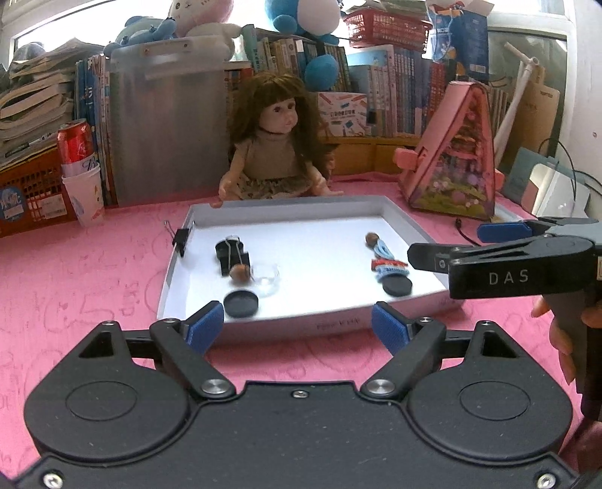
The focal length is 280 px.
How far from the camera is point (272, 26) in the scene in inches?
18.28

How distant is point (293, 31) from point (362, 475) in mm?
650

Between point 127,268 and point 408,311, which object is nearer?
point 408,311

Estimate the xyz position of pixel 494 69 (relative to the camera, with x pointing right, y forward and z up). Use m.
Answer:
(0.598, 0.592, 0.517)

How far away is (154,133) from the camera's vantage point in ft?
1.458

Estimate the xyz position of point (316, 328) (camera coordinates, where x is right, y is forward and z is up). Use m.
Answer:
(0.014, 0.224, -0.076)

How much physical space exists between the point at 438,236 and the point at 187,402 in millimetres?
430

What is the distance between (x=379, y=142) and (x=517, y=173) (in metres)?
0.395

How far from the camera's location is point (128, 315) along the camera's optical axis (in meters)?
0.239

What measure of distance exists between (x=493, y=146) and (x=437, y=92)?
0.321 metres

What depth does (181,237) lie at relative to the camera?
0.997 ft

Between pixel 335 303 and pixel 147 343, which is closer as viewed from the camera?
pixel 147 343

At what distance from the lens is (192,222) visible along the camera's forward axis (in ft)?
1.219

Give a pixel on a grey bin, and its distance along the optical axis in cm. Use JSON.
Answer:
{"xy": [166, 124], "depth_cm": 44.8}

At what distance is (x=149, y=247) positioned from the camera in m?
0.345

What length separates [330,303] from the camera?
0.899 feet

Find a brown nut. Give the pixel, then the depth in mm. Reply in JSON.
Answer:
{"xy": [240, 273], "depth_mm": 285}

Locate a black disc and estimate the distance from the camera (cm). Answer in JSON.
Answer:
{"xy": [241, 304], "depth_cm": 25.8}

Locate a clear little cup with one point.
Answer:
[266, 278]

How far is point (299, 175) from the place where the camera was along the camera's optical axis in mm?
481

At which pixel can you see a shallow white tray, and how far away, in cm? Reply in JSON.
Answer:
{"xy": [286, 213], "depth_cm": 41.5}

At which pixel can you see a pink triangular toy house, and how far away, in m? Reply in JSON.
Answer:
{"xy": [459, 158], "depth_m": 0.430}

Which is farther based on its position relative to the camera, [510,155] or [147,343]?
[510,155]
